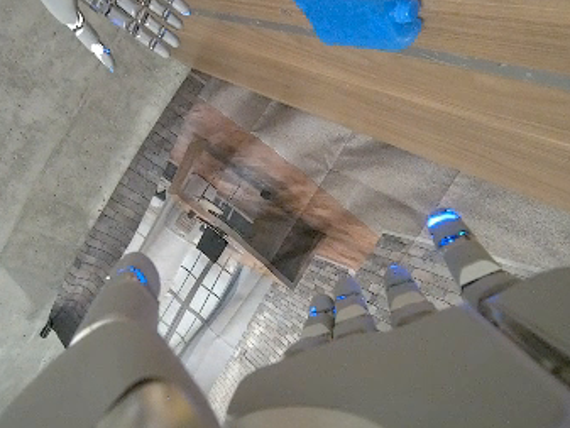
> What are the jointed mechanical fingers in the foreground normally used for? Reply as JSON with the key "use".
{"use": "gripping and handling objects"}
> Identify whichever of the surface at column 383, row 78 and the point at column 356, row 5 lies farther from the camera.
The surface at column 383, row 78
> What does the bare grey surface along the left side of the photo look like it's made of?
Smooth grey concrete
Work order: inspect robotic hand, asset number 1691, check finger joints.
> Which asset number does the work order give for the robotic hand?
The work order gives asset number 1691 for the robotic hand.
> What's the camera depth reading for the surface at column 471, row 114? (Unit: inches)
19.0 in
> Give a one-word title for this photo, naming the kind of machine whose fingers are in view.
Robot
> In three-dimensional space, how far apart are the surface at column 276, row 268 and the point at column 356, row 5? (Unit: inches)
19.4 in
